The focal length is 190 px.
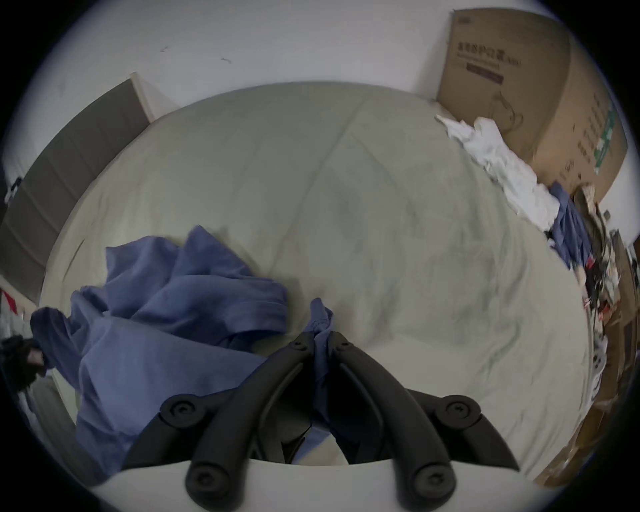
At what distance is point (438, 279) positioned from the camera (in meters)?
0.147

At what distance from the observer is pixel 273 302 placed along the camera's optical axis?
132 mm

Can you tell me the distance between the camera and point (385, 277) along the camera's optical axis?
0.488 feet

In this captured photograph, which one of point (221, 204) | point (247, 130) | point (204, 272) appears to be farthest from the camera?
point (247, 130)

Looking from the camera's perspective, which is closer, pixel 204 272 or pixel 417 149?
pixel 204 272

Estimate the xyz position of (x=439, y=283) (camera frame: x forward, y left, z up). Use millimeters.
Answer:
(145, -105, -24)

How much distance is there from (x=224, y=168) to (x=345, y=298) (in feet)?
0.768

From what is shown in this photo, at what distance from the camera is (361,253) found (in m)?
0.159

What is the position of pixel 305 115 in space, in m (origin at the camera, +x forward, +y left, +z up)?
(0.310, 0.029, 0.281)

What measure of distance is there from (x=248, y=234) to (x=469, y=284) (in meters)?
0.217

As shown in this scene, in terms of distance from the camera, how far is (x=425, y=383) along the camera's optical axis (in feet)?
0.352

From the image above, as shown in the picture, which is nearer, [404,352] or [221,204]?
[404,352]

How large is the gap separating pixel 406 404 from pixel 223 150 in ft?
1.170

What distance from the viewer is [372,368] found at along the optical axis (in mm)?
68

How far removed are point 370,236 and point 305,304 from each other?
83 mm

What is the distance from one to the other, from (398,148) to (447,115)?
45.4 cm

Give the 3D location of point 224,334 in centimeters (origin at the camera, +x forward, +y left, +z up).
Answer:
(12.3, 7.2, -5.8)

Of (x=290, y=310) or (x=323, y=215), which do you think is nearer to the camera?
(x=290, y=310)

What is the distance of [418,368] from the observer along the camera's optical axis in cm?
11.4

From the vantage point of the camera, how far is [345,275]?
150 mm

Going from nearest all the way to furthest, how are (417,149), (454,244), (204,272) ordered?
(204,272)
(454,244)
(417,149)

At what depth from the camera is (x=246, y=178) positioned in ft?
0.691

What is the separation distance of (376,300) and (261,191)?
0.533 ft
